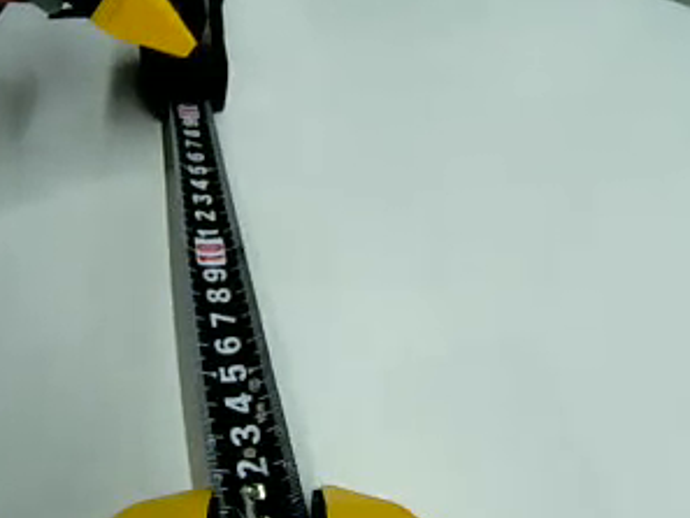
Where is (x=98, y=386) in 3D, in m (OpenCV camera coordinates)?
(-0.084, 0.046, 0.151)

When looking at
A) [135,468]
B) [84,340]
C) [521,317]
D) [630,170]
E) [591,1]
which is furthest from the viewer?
[591,1]

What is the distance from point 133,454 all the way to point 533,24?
0.48 metres

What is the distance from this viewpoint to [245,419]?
132 millimetres

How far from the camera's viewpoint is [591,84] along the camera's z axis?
34.7 centimetres

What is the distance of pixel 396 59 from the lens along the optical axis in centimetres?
32.9

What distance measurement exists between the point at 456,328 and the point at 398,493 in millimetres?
68

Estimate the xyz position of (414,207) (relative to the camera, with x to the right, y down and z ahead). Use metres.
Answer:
(0.033, -0.024, 0.228)

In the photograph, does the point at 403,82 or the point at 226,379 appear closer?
the point at 226,379

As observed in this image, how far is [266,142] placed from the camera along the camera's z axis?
0.822 ft

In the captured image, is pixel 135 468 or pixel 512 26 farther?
pixel 512 26

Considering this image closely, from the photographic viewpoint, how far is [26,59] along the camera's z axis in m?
0.30

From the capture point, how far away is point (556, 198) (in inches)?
9.64

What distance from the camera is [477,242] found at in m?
0.22

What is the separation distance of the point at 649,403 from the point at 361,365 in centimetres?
12.1

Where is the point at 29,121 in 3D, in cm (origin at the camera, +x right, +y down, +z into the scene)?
(-19.3, -8.5, 25.0)

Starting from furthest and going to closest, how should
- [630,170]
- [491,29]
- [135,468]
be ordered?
[491,29] → [630,170] → [135,468]

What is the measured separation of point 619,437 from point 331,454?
109 millimetres

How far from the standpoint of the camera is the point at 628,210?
9.69 inches

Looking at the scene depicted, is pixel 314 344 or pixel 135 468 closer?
pixel 135 468

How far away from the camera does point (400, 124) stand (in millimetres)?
273

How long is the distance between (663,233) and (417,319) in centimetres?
16.6

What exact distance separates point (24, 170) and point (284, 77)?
170mm
